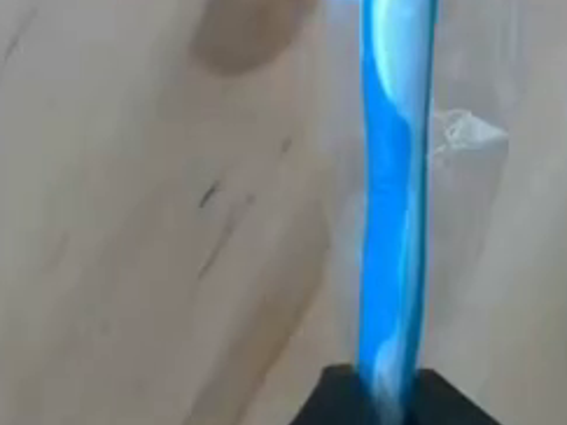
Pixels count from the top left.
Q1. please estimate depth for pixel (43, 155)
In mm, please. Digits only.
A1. 132

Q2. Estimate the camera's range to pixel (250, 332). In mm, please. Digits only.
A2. 135

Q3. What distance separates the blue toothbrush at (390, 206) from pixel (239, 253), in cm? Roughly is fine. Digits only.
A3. 5

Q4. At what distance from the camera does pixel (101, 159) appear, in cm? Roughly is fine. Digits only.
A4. 13

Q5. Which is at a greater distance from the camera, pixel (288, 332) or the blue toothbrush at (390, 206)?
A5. pixel (288, 332)

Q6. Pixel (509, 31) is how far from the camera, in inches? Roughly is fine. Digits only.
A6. 6

